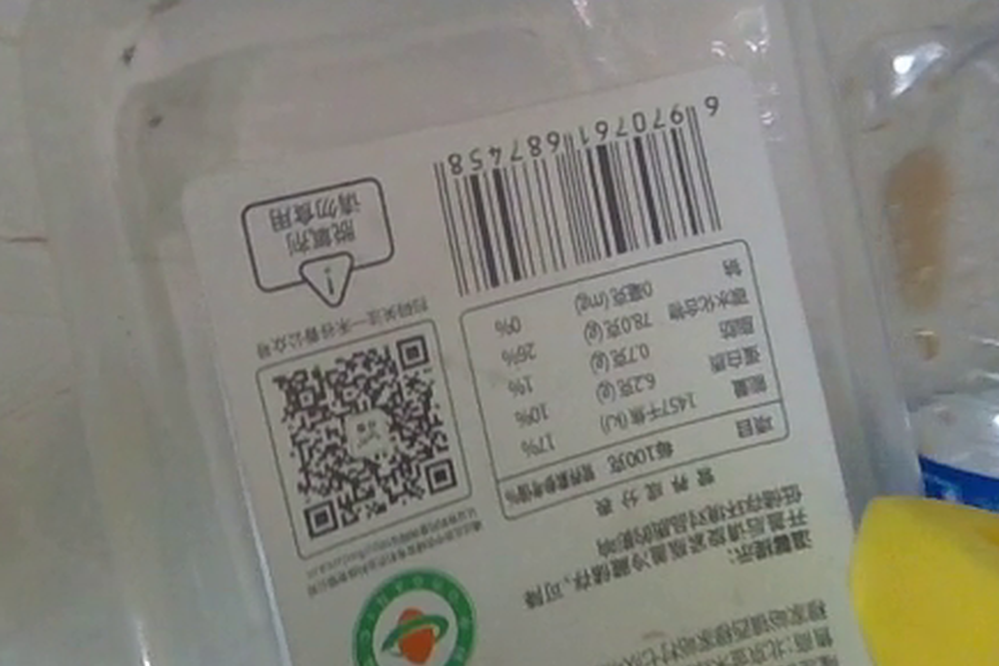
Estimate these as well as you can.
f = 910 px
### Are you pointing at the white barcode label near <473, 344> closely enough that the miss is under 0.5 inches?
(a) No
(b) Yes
a

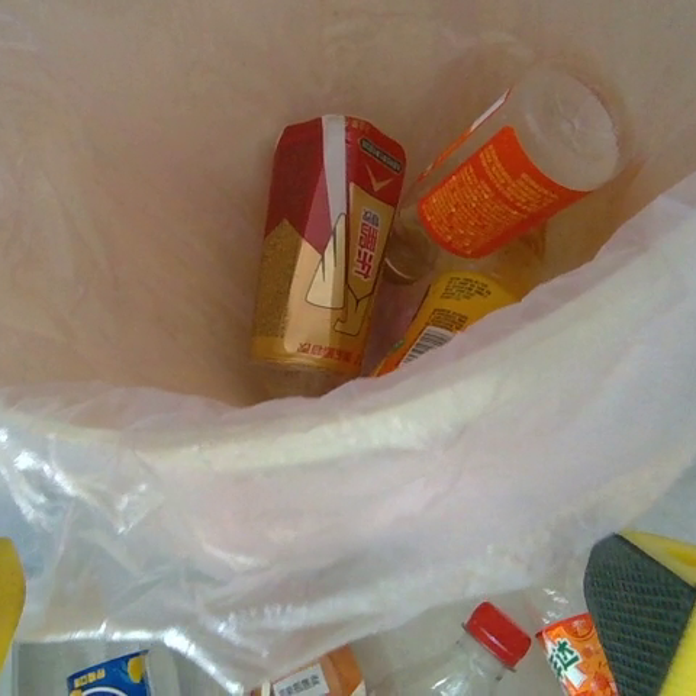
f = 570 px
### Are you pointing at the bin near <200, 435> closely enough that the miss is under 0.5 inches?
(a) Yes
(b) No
b

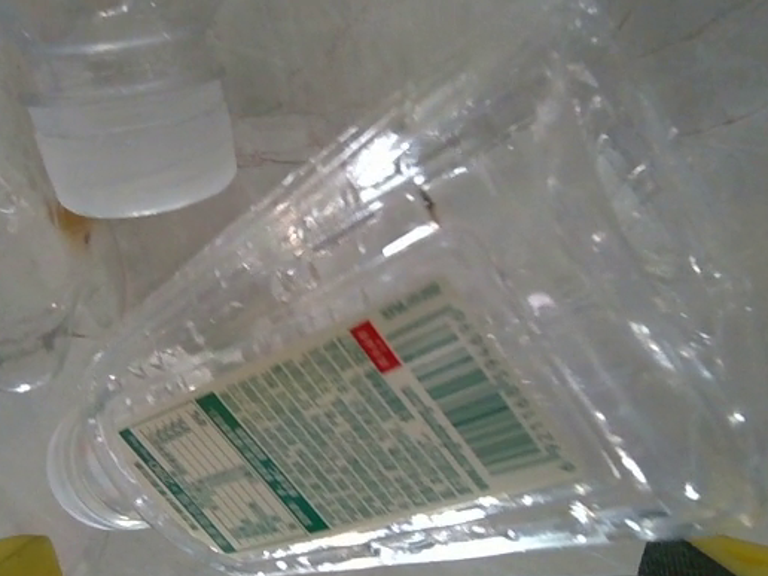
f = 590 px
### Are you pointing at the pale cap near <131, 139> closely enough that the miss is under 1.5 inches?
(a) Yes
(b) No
b

